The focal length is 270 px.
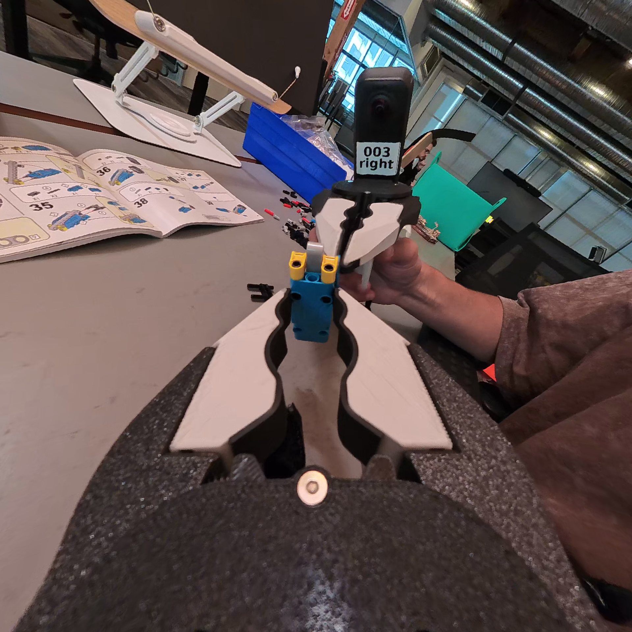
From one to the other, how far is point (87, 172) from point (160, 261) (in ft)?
0.387

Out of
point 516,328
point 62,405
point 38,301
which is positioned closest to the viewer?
point 62,405

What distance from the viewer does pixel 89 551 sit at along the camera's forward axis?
4.6 centimetres

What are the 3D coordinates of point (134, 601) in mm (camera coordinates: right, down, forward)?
(-26, 42, 39)

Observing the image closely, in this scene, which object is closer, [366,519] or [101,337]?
[366,519]

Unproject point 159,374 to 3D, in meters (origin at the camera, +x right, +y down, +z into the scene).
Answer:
(-0.101, 0.038, 0.171)

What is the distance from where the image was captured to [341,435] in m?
0.080

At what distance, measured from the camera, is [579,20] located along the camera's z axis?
309.9 centimetres

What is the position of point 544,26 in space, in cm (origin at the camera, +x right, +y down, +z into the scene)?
(301.1, -381.3, 349.2)

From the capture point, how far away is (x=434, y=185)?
133.2cm

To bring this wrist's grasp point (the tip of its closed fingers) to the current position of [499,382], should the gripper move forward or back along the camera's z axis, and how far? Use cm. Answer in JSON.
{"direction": "forward", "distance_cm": 23.2}

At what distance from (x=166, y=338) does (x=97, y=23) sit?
2.604 meters

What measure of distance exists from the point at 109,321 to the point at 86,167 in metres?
0.198

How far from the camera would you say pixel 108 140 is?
338mm

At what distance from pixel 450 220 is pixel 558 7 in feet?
14.004

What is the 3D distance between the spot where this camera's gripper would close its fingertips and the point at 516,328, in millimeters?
343

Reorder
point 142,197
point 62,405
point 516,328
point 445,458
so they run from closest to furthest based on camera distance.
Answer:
point 445,458 < point 62,405 < point 142,197 < point 516,328

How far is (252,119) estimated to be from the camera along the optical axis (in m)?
0.593

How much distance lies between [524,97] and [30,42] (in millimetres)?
6302

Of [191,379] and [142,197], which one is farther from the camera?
[142,197]

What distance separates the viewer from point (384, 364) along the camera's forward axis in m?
0.086

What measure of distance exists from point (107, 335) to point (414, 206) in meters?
0.240

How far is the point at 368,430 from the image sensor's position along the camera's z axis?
68 millimetres

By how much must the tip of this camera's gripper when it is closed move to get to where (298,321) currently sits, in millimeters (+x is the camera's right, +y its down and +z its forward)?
(-10, 18, 4)

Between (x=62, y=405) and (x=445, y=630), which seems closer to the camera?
(x=445, y=630)

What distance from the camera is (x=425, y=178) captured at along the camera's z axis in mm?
1345

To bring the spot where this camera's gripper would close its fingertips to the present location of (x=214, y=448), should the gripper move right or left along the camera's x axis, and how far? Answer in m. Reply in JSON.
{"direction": "left", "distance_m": 0.024}
